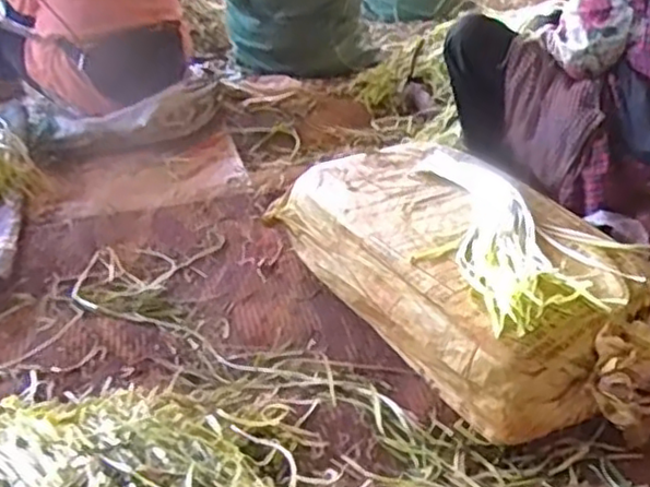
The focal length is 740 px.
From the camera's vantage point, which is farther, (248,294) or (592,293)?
(248,294)

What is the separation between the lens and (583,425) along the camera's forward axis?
1060 mm

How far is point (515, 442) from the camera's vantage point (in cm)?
101.2

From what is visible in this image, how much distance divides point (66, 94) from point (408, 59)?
950 mm

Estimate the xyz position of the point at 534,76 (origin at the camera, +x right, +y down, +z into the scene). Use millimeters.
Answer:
(384, -306, 1311)

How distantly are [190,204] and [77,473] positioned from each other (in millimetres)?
997

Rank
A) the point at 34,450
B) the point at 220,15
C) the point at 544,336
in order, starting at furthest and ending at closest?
the point at 220,15, the point at 544,336, the point at 34,450

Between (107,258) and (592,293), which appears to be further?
(107,258)

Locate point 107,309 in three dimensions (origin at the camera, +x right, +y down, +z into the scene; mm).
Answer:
(-392, 121, 1414)

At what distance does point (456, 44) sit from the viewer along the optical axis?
4.621 feet

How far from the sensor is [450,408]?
1115 mm

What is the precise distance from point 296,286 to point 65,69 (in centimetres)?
98.3

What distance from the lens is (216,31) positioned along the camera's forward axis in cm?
283.4

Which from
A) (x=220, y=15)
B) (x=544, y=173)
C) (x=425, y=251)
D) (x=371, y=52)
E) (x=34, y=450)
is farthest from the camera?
(x=220, y=15)

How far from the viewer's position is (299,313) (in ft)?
4.40

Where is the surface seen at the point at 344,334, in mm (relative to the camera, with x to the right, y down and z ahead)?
(36, 157, 1276)

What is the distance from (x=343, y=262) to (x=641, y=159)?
0.54m

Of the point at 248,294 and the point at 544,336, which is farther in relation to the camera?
the point at 248,294

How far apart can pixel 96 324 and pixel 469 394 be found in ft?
2.25

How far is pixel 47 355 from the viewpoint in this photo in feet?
4.25

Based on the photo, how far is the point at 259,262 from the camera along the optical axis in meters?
1.49

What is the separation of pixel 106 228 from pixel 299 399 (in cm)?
70.9

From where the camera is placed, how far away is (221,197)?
68.62 inches
